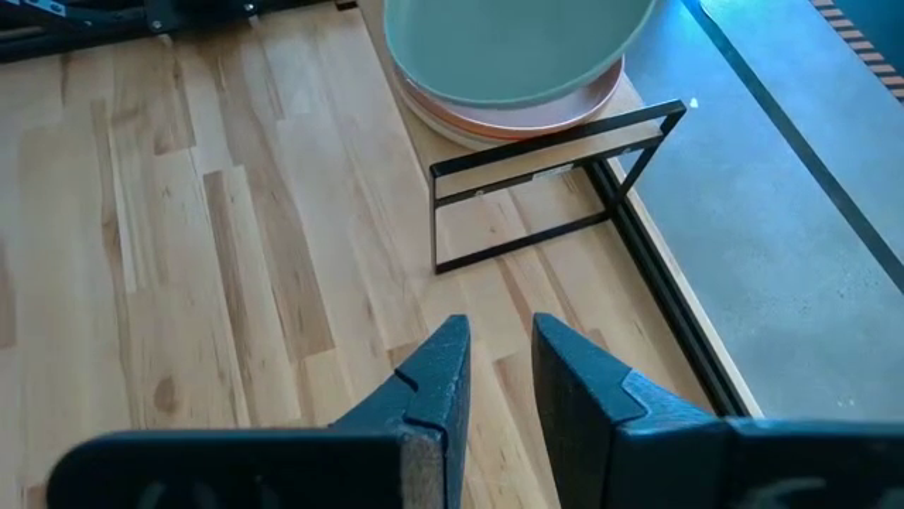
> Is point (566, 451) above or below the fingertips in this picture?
Point (566, 451) appears below the fingertips in the picture.
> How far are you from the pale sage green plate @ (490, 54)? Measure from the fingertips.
Distance is 297mm.
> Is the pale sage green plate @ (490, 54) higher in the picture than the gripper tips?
Yes.
